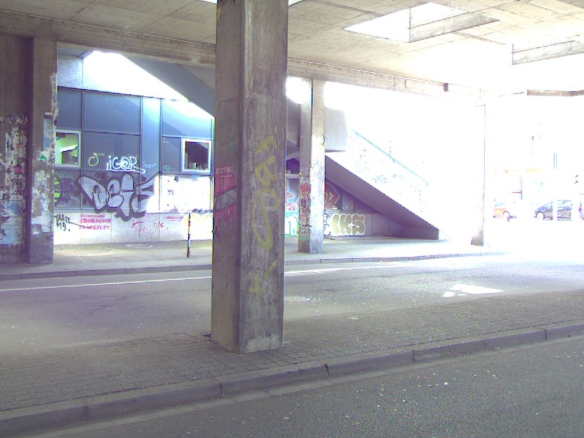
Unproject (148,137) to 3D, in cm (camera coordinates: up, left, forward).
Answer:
(228, 416, 1715)

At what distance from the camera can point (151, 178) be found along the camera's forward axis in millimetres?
17245

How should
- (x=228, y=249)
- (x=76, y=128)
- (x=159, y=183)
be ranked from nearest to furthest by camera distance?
(x=228, y=249), (x=76, y=128), (x=159, y=183)

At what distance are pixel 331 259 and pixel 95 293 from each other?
22.9 feet

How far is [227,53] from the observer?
526cm

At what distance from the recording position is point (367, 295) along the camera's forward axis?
9014mm

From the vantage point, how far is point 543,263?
14.1 meters

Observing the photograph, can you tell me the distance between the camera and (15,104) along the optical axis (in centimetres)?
1171

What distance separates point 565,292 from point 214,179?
19.5 feet

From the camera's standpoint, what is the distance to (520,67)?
16.9m

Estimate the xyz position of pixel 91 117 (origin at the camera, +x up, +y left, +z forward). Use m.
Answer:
(2.66, 5.49, 16.07)

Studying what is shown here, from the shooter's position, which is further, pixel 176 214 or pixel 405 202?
pixel 405 202

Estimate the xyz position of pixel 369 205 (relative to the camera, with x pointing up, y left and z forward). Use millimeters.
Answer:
(489, -2787, 22372)

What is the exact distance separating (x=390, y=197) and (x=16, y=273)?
13028 mm

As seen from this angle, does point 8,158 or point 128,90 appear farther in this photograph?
point 128,90

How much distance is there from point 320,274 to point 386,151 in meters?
12.3

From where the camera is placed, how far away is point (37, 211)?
11.8m

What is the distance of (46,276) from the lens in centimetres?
1051

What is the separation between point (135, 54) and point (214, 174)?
9122mm

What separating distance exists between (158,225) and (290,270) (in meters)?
6.79

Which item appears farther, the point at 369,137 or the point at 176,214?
the point at 369,137

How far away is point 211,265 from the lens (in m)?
5.52

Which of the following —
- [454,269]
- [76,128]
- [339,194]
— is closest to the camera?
[454,269]
